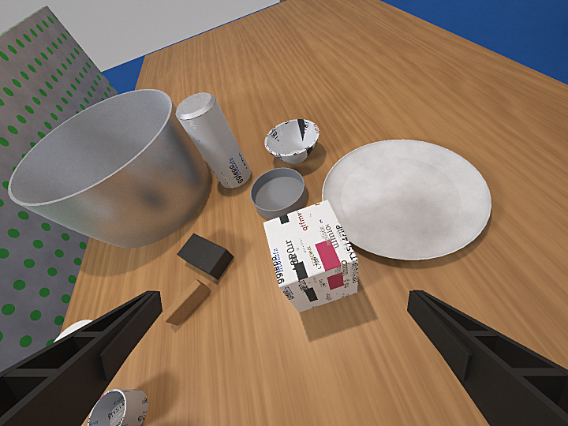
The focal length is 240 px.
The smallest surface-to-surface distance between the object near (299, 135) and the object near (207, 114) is 36 mm.
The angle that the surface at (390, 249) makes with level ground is 20 degrees.
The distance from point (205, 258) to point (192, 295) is 44 mm.
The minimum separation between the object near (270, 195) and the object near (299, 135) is 11 mm.
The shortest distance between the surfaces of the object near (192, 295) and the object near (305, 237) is 96 mm.
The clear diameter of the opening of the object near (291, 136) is 76 mm.
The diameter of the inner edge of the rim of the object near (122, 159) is 219 mm.
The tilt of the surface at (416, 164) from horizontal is 0 degrees.
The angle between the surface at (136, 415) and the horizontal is 88 degrees.
